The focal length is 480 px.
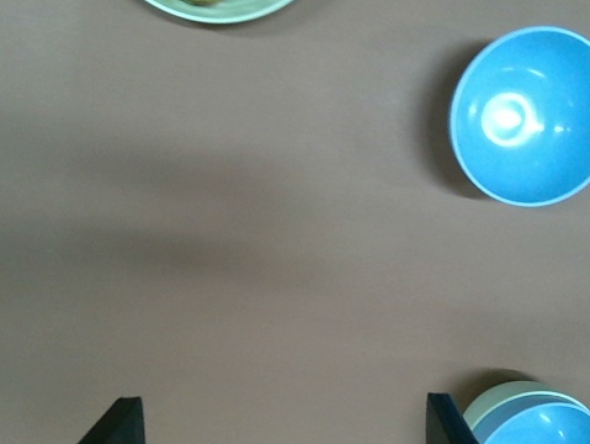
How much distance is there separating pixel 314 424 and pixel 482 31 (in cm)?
39.1

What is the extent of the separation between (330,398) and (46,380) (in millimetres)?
268

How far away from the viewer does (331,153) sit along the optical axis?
412 millimetres

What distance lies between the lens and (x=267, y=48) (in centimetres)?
39.3

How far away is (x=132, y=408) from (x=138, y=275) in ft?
1.00

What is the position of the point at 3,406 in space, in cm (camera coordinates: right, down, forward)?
(-27.5, 17.4, 45.9)

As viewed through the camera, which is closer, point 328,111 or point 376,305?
point 328,111

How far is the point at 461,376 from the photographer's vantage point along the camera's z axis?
456 mm

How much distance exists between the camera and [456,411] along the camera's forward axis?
132 millimetres

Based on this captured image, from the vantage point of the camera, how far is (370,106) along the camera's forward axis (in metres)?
0.40

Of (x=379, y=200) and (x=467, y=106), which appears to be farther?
(x=379, y=200)

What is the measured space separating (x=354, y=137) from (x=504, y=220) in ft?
0.52

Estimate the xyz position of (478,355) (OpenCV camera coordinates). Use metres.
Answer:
(0.178, 0.129, 0.452)

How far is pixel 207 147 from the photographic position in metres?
0.41

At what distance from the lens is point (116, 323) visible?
1.453 ft

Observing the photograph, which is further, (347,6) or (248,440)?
(248,440)

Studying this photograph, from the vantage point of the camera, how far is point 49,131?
40.6 centimetres
